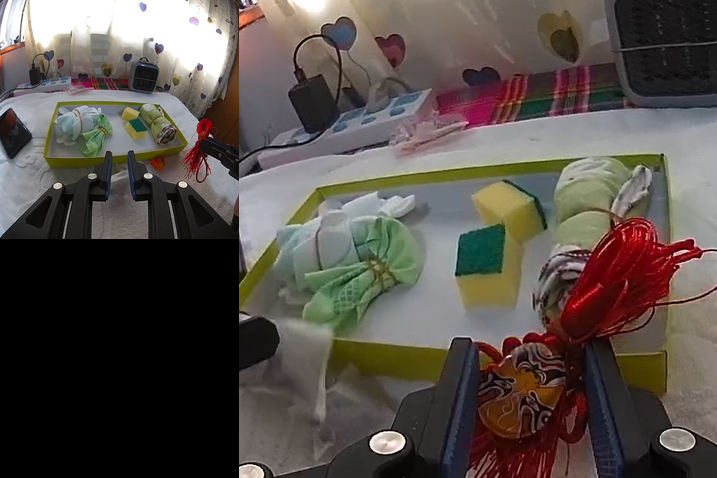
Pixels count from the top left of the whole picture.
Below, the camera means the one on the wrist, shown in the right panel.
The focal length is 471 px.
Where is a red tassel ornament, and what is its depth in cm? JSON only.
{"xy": [529, 394], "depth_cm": 11.8}
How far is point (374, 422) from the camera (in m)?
0.208
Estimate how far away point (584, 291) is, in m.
0.121
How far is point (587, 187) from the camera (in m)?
0.250
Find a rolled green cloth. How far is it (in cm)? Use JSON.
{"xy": [590, 195], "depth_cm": 24.4}
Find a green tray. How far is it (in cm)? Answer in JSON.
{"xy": [651, 371], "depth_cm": 18.3}
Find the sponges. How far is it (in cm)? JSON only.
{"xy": [487, 268], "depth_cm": 24.2}
